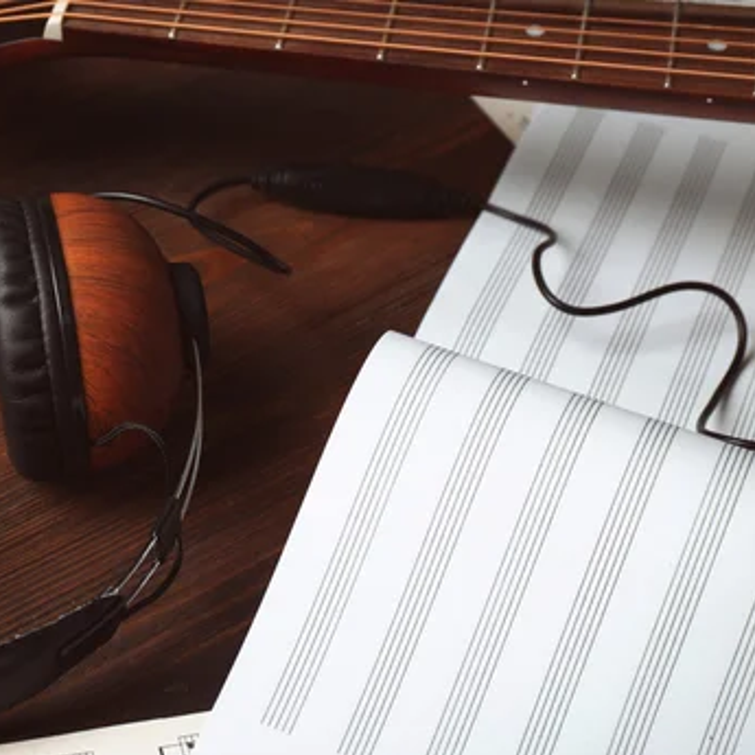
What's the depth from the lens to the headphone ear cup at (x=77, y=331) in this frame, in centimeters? About 60.0 centimeters
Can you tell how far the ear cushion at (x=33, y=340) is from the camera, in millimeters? About 598 millimeters
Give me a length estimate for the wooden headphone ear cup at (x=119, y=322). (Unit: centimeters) About 7.5 centimeters
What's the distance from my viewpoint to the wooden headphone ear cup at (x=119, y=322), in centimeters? About 60.4 centimeters
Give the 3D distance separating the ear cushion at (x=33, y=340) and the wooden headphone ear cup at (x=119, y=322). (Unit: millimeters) About 26 millimeters
